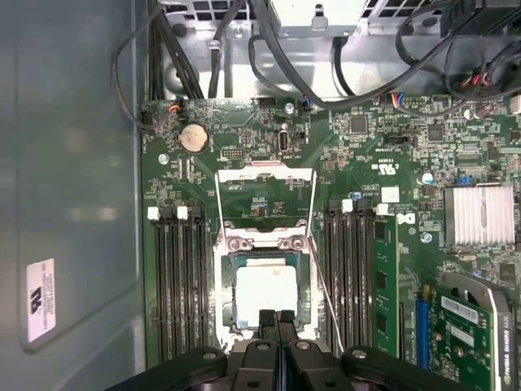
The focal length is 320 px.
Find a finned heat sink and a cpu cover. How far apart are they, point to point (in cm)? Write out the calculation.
Finned heat sink: at (481, 216), depth ~ 23.1 cm
Cpu cover: at (265, 173), depth ~ 23.9 cm
Offset across the image ~ 15.9 cm
Depth offset = 23.9 - 23.1 = 0.8 cm
Total distance = sqrt(offset across the image**2 + depth offset**2) = sqrt(15.9**2 + 0.8**2) = 15.9 cm
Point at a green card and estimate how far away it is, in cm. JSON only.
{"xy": [457, 334], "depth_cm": 19.5}
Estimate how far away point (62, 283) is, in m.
0.144
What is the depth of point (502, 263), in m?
0.240
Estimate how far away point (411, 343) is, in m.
0.239
